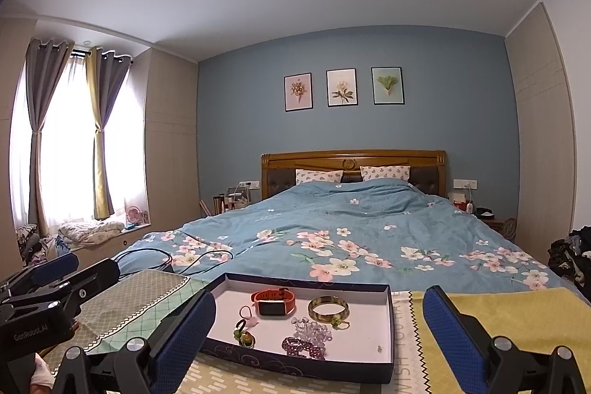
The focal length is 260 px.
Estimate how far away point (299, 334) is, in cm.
32.3
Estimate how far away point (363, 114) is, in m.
2.295
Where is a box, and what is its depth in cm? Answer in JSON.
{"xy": [361, 352], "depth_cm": 28.4}
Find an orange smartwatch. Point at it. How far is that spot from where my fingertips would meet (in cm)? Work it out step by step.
Where the fingertips would meet: pixel (319, 290), depth ≈ 12.9 cm
Orange smartwatch: pixel (273, 303), depth ≈ 36.5 cm
Forward = object depth - fingertip depth = 36.5 - 12.9 = 23.6 cm
Right of the fingertips ≈ -6.7 cm
Down from the fingertips ≈ 8.7 cm
Straight-line distance = √(forward² + right² + down²) = √(23.6² + (-6.7)² + 8.7²) = 26.0 cm
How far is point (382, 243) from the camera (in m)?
1.005
